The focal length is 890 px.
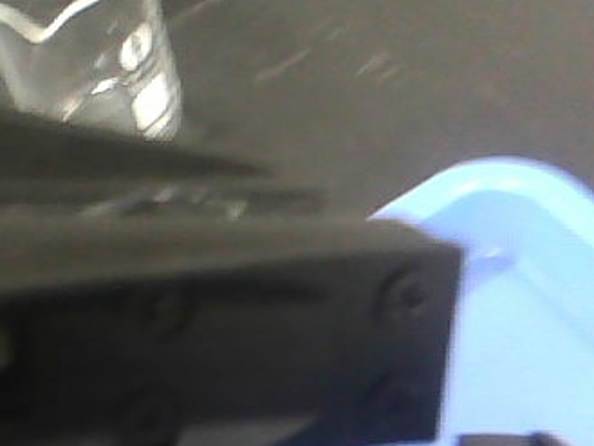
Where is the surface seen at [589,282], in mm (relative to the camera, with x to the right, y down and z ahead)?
(109, 23, 341)

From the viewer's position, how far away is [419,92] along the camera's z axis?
445mm

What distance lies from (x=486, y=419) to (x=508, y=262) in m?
0.066

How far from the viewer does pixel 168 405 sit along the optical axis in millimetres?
83

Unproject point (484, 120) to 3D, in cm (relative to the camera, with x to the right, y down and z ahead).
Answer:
(8.8, -4.8, 43.0)

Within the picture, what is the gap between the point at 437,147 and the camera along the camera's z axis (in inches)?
16.55

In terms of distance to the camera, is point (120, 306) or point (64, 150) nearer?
point (120, 306)

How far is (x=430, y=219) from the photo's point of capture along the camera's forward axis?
1.148 feet

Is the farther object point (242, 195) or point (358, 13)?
point (358, 13)

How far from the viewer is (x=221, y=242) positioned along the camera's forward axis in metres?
0.084

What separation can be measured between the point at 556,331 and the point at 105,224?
0.293 m

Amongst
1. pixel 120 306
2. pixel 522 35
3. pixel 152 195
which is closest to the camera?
pixel 120 306

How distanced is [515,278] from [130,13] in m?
0.185

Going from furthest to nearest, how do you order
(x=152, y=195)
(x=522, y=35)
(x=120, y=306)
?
(x=522, y=35)
(x=152, y=195)
(x=120, y=306)

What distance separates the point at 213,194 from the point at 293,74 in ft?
1.152

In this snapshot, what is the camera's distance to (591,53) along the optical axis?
0.456 metres

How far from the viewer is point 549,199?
353mm

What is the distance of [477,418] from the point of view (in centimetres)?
32.9

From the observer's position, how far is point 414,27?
1.564 ft

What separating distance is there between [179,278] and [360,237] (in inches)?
0.77

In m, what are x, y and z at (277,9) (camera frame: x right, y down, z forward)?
(-0.011, -0.115, 0.493)

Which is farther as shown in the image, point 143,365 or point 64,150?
point 64,150
